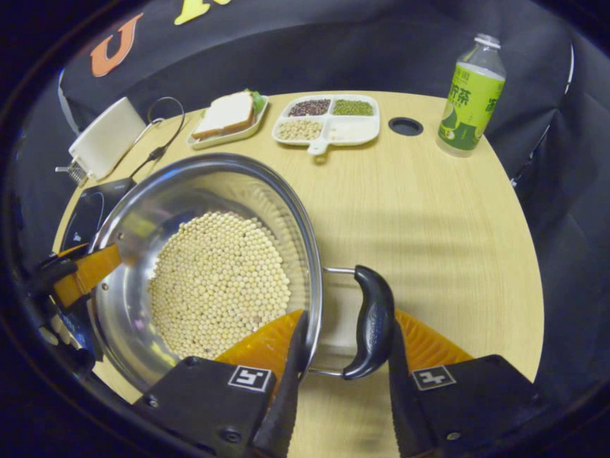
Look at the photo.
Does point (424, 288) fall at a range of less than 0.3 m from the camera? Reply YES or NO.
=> YES
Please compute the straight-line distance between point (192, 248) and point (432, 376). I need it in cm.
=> about 24.1 cm
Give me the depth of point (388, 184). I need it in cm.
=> about 24.1 cm
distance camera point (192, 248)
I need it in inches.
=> about 8.9 in
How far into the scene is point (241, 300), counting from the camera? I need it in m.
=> about 0.191 m
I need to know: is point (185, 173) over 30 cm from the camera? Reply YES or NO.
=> NO
